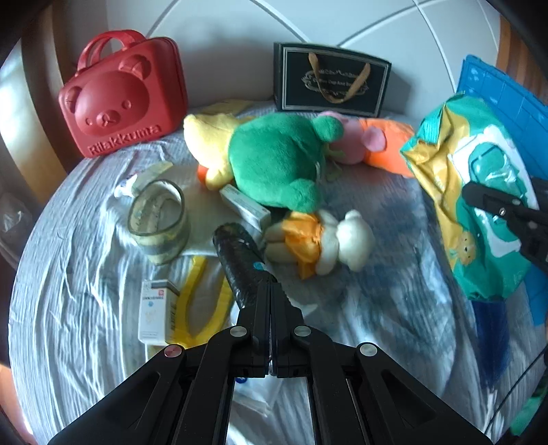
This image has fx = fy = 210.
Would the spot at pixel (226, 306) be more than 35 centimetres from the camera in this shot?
no
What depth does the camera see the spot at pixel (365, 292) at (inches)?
approx. 7.9 inches
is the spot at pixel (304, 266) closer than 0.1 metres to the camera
no
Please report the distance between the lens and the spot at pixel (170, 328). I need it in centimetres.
approx. 16.2 centimetres
